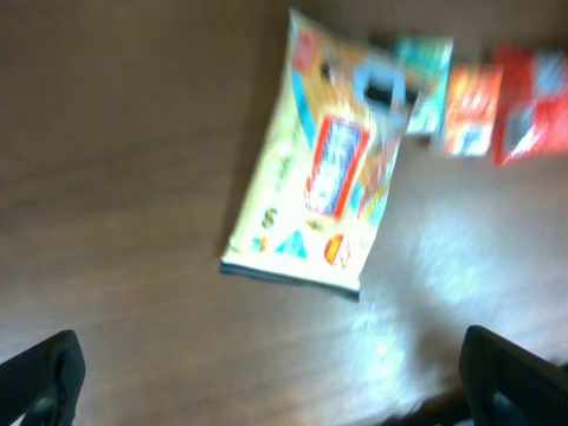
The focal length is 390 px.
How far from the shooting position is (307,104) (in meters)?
0.308

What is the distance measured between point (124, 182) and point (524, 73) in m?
0.376

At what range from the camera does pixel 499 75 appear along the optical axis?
359 mm

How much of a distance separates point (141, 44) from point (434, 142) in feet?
0.906

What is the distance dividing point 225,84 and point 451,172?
0.240 meters

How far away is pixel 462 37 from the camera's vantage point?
365 mm

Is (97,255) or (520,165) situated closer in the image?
(97,255)

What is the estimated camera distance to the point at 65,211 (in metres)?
0.309

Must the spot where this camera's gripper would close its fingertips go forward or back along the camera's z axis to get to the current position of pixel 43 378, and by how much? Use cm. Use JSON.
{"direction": "back", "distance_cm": 1.8}

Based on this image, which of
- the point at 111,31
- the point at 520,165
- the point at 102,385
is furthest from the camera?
the point at 520,165

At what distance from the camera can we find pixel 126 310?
0.340 meters

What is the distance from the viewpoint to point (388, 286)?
0.405 meters

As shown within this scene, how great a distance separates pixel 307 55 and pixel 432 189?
0.188 m

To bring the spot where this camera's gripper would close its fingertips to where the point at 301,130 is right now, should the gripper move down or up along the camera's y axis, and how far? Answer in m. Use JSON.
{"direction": "up", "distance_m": 0.100}

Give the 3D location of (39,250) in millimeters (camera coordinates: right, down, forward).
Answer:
(-202, 31, 310)

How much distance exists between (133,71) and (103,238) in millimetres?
139

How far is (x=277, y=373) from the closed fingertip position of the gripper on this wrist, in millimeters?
327

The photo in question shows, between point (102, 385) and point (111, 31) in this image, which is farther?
point (102, 385)

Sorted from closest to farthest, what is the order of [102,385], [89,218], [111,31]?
[111,31], [89,218], [102,385]

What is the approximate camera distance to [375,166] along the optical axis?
1.093 ft

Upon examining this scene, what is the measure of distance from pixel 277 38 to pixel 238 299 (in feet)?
0.776

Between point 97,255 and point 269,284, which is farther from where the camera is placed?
point 269,284

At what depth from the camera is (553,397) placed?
0.066 metres

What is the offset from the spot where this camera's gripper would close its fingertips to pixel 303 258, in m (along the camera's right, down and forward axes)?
(0.020, 0.006, 0.245)

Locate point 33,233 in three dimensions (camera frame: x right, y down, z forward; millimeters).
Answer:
(-205, 17, 307)

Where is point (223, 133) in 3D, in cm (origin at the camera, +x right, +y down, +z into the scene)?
(-5.2, -6.8, 32.8)

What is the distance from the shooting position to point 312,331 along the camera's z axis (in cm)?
39.4
